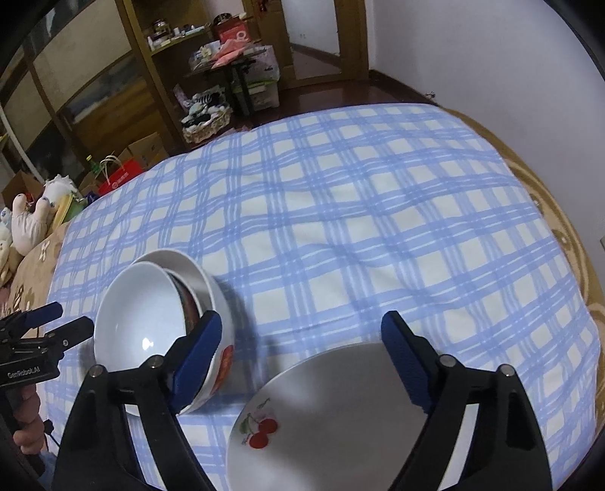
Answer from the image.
Query: Where along the depth axis is the point at (x=303, y=142), counting from the camera?
Result: 12.2 inches.
Query: Work out how far the point at (x=430, y=224) is from the point at (x=407, y=83).
Result: 67.6 inches.
Query: Depth estimate for the point at (x=407, y=83), please.
Result: 49.2 inches.
Query: Taking 2 inches as the threshold, is the point at (x=342, y=379) beyond it from the camera?
Result: Yes.
Query: Need to know the nearer one: the point at (x=277, y=416) or the point at (x=430, y=224).
Result: The point at (x=277, y=416).
Query: From where this photo was taken, how far away is the point at (x=344, y=415)?
Result: 5.3 inches.
Query: If you stretched a string from the point at (x=342, y=379) straight to the point at (x=277, y=416), how long would it be?
Result: 2.1 inches.
Query: How much distance separates the camera from the point at (x=362, y=179)?
Result: 10.0 inches.
